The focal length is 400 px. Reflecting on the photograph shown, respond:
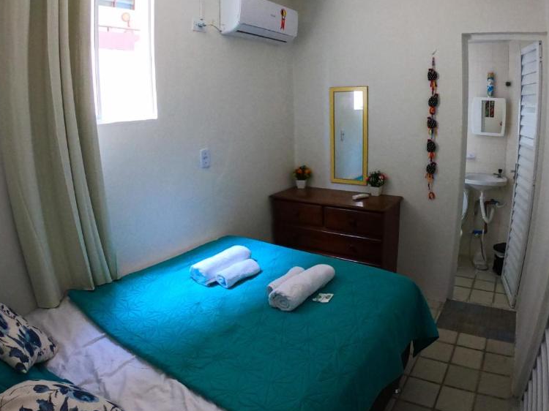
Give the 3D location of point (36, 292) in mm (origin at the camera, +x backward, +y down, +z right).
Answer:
(-2109, 423, -1153)

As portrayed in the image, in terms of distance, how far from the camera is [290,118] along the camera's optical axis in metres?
3.63

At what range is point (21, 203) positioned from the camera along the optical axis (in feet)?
6.43

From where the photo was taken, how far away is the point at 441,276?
3.24 meters

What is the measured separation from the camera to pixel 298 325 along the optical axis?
6.06ft

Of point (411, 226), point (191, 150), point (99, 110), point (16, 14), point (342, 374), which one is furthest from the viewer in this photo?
point (411, 226)

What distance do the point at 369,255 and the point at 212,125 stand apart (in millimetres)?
1535

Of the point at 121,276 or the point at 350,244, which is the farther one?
the point at 350,244

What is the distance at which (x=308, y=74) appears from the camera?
349cm

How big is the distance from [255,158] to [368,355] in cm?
199

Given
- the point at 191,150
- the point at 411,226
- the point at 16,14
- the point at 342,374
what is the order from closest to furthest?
the point at 342,374
the point at 16,14
the point at 191,150
the point at 411,226

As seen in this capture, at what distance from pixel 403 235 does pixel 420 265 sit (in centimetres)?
29

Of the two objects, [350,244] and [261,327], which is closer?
[261,327]

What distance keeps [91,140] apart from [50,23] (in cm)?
55

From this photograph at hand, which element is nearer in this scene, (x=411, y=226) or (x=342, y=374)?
(x=342, y=374)

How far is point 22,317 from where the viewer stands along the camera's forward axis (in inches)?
77.9

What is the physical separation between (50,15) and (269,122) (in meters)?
1.80

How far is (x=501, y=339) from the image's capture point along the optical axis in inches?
106

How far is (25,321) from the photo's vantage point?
5.85 feet

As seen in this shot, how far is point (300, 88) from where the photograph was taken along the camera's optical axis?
357 centimetres

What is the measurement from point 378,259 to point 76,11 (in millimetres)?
2470

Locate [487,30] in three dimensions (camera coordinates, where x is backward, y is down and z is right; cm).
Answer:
(-268, -125, 152)

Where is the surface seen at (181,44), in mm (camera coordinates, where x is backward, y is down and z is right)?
(-2609, -1040, -595)
